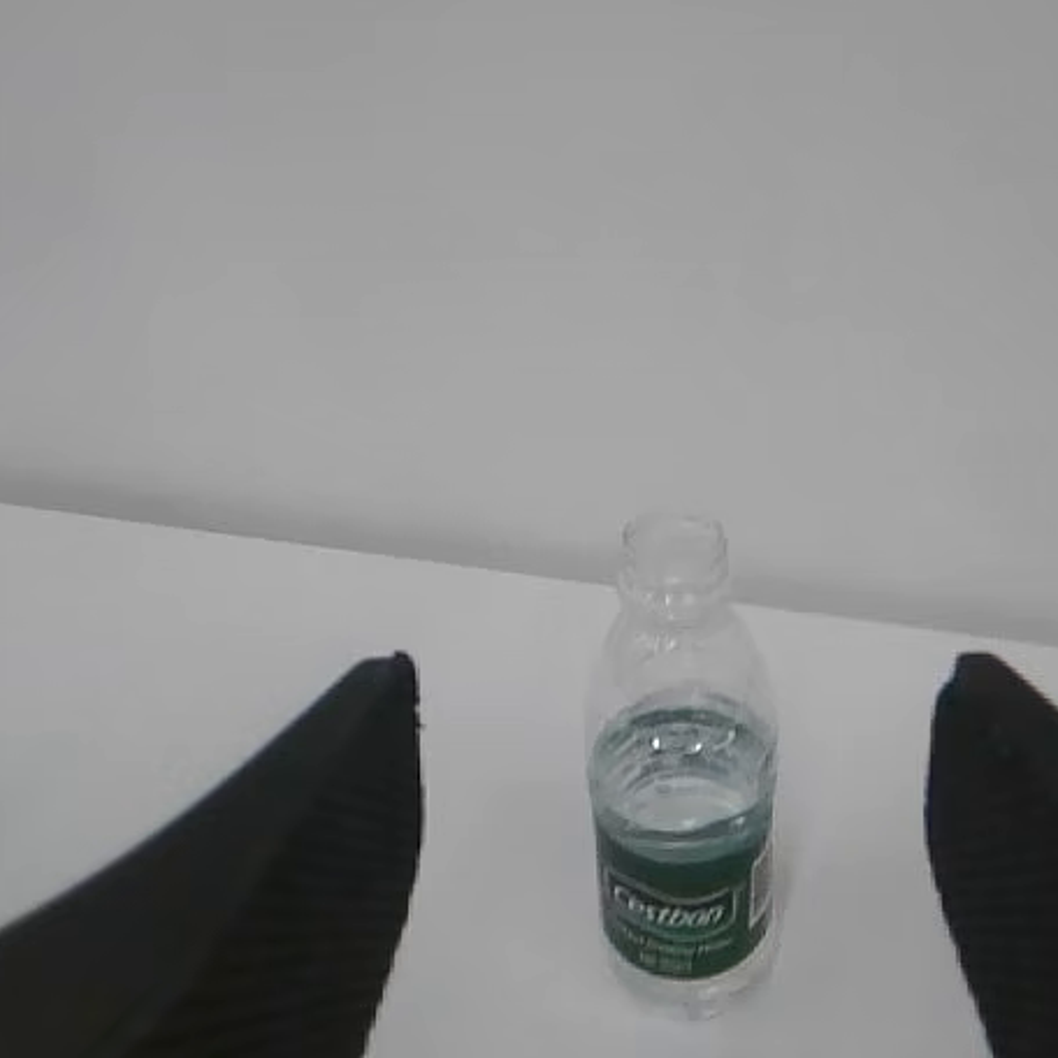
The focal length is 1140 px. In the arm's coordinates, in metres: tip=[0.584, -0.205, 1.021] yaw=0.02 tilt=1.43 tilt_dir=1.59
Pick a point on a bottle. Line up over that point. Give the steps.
Bottle: pixel (685, 875)
Where the gripper would land: below the picture
Error right in the picture ≈ 0.003 m
Error up in the picture ≈ 0.129 m
Picture right, in the arm's axes = (cos(yaw), sin(yaw)) = (cos(0.02), sin(0.02)) = (1.000, 0.020)
Picture up, in the arm's axes = (-sin(yaw), cos(yaw)) = (-0.020, 1.000)
Move = error right · picture right + error up · picture up = 0.003 · (1.000, 0.020) + 0.129 · (-0.020, 1.000) = (0.000, 0.129) m
Goal = tip + move = (0.584, -0.205) + (0.000, 0.129) = (0.584, -0.076) m
Length of the move = √(0.000² + 0.129²) = 0.129 m
Already lined up (within 0.02 m)? 0.129 ≥ 0.02, so no
